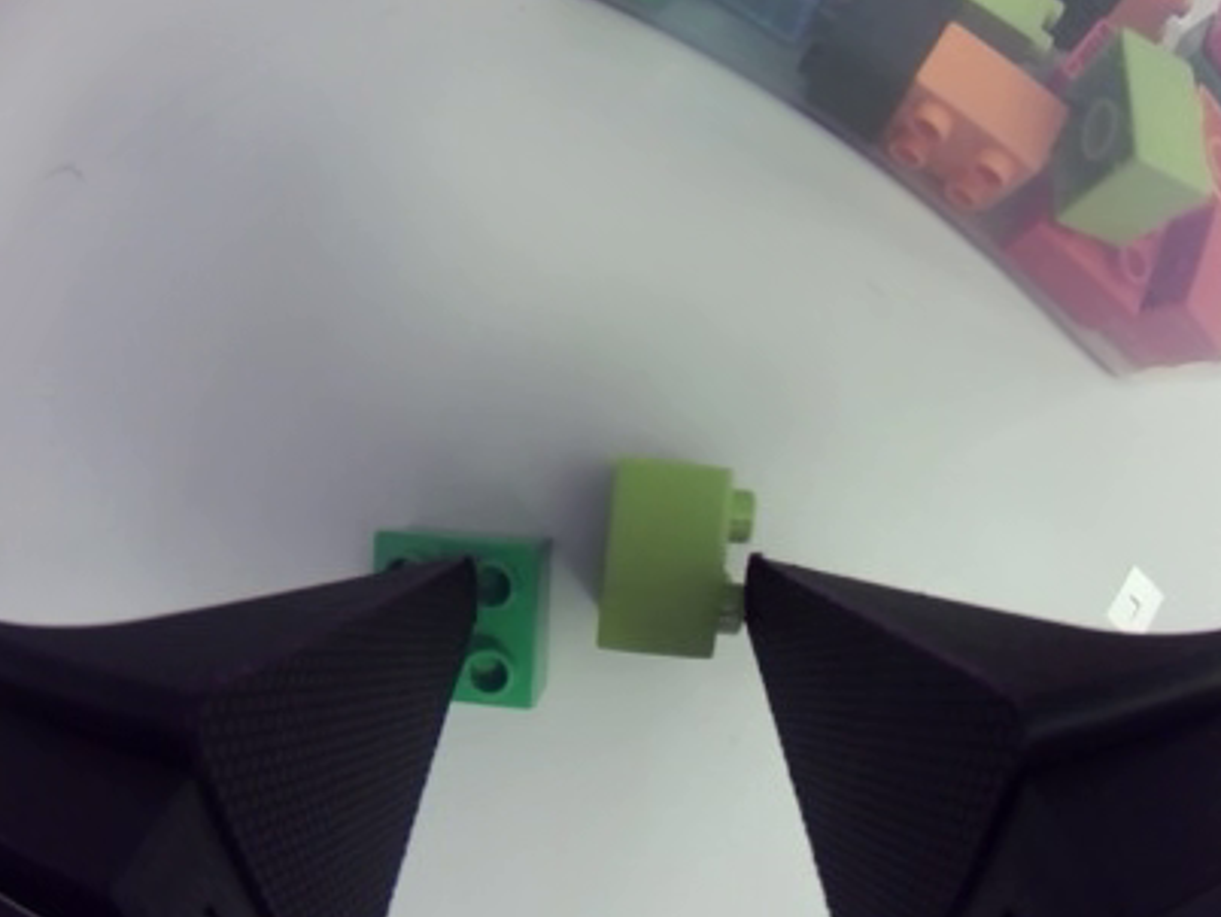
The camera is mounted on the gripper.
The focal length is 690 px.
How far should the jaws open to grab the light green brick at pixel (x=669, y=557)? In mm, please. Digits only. 21
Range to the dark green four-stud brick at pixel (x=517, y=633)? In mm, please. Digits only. 116
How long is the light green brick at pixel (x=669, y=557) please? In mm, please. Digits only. 33
